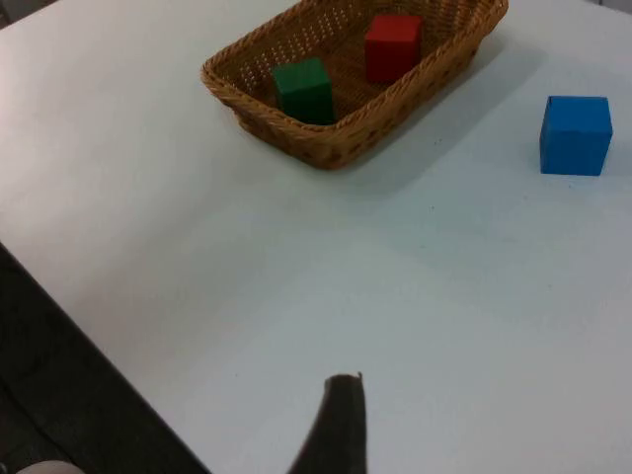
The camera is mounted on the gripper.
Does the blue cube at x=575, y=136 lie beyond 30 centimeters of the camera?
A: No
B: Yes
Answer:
B
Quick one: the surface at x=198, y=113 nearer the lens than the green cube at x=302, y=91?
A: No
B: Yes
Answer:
A
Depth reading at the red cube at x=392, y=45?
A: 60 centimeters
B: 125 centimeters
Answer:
A
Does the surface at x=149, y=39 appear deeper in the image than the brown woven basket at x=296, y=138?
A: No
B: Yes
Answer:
B
